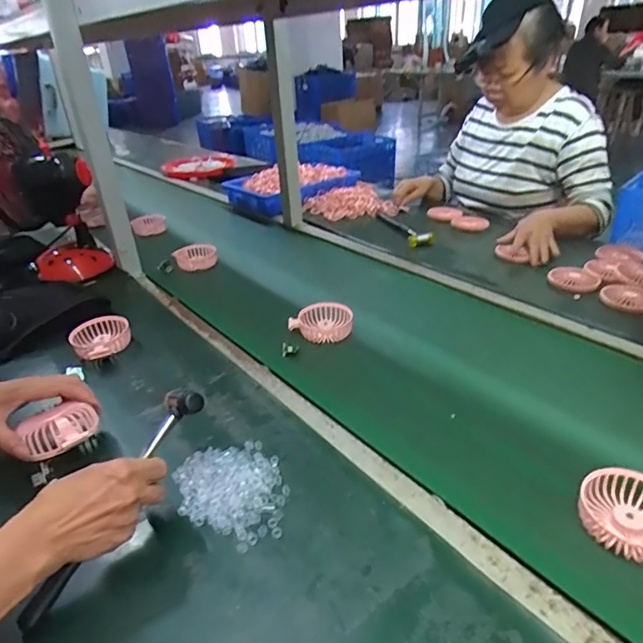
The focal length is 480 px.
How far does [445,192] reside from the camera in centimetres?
153.6

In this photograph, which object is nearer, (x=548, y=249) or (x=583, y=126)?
(x=548, y=249)

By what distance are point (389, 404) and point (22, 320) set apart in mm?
667

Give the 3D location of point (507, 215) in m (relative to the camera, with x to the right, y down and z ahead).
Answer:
(0.508, -0.290, 1.308)

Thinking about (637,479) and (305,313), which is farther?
(305,313)

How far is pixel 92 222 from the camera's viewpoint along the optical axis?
150.2 cm

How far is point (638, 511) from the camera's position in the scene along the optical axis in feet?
1.513

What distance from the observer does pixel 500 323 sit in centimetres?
86.1

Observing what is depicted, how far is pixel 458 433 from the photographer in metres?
0.602

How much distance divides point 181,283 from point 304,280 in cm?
30.9

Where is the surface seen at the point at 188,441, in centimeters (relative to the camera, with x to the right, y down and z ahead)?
(-16.4, 14.7, 59.1)

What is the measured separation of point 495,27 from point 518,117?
231 millimetres

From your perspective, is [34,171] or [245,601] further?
[34,171]

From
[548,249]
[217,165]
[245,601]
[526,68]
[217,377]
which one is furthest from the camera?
[217,165]

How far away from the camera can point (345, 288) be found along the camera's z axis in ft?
3.618

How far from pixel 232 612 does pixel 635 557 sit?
0.362 m

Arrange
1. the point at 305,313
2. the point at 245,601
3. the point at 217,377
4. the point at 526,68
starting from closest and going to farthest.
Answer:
the point at 245,601, the point at 217,377, the point at 305,313, the point at 526,68

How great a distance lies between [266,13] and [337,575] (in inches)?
41.70

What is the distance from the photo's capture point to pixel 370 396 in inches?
26.19

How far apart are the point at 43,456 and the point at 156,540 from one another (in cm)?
16.9

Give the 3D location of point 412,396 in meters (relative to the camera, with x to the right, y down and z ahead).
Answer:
(0.125, 0.103, 0.655)

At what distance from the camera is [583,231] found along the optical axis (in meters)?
1.138

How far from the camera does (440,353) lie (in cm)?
89.2
